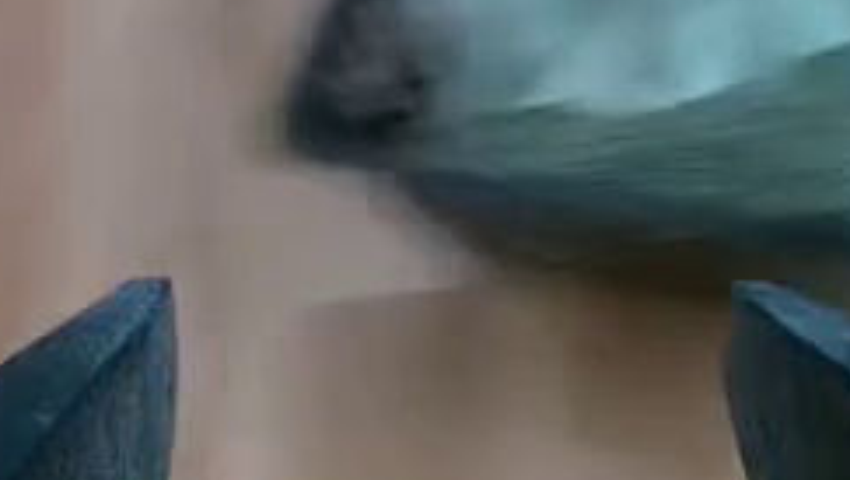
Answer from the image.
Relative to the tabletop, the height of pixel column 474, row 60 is 4 cm.
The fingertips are 9 cm off the tabletop.
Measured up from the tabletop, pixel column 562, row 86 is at 3 cm.
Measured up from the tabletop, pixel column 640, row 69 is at 3 cm.
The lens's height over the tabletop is 19 cm.
